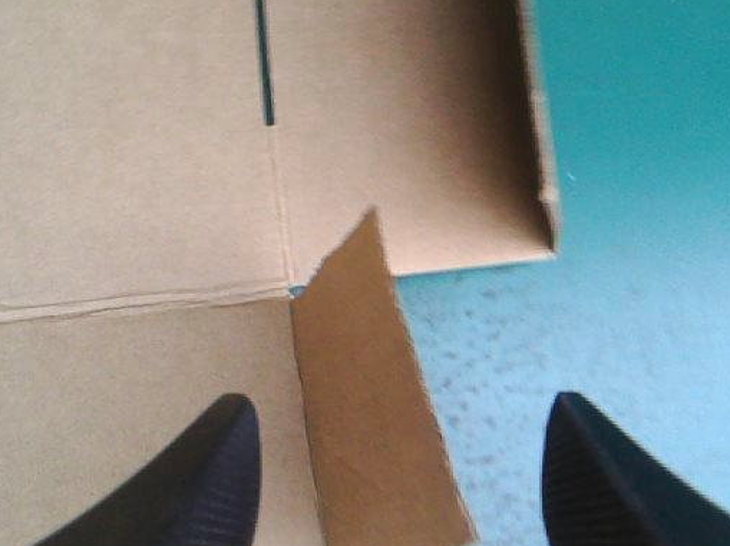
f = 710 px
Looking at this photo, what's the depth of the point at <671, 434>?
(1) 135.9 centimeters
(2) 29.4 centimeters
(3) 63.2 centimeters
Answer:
(2) 29.4 centimeters
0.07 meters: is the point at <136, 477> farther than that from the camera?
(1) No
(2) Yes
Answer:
(2) Yes
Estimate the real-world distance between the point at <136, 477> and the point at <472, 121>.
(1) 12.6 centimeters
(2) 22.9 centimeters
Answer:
(2) 22.9 centimeters
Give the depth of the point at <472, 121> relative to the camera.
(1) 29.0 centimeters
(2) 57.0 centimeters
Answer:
(1) 29.0 centimeters
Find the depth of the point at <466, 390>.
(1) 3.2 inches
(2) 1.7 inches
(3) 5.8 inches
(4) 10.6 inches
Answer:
(4) 10.6 inches
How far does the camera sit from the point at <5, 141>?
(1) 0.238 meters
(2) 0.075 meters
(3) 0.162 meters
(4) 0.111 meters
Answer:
(1) 0.238 meters
